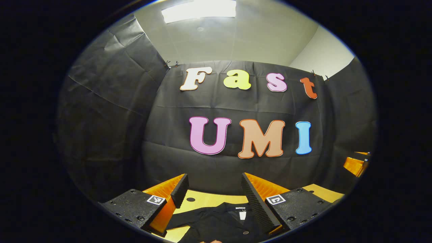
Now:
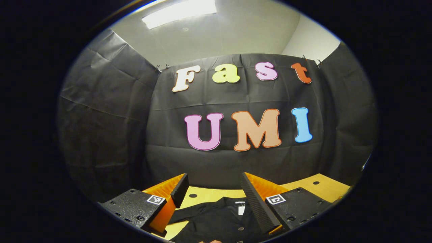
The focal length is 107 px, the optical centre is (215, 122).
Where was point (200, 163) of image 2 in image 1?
[200, 166]
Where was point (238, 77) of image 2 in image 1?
[249, 85]
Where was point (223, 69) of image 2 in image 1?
[235, 74]
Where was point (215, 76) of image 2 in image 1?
[226, 80]
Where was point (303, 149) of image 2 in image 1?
[302, 161]
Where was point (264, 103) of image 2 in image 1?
[272, 113]
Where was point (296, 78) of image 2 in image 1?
[304, 92]
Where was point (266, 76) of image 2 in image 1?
[276, 87]
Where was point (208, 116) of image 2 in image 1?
[215, 120]
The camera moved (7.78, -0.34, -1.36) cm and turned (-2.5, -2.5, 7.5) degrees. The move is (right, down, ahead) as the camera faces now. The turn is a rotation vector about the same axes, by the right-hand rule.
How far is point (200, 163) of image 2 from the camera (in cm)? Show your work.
Same point in image 1: (200, 166)
Lens distortion: too large to triangulate
Estimated depth ≈ 68.9 cm
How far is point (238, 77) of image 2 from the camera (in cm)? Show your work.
Same point in image 1: (249, 85)
Lens distortion: too large to triangulate
Estimated depth ≈ 75.7 cm
